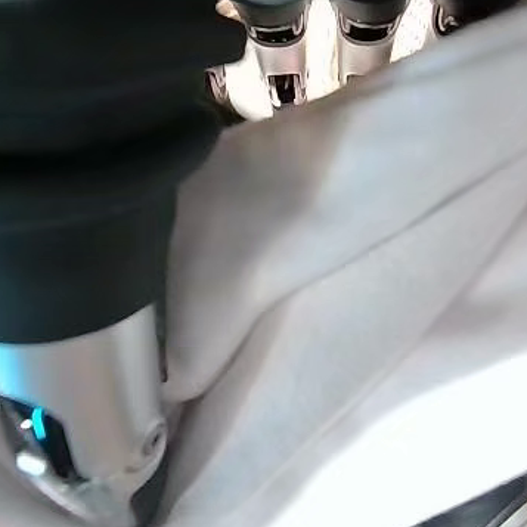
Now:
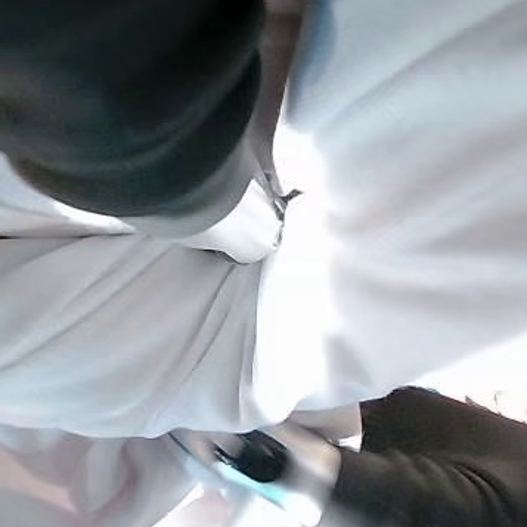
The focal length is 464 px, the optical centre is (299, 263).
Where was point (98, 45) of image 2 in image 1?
on the gripper
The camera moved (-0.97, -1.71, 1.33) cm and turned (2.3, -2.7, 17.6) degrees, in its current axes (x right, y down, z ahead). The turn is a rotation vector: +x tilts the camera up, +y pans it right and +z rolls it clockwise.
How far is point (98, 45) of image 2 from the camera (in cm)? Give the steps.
Same point in image 1: it moves with the camera, so can't triangulate
Depth ≈ 5.5 cm
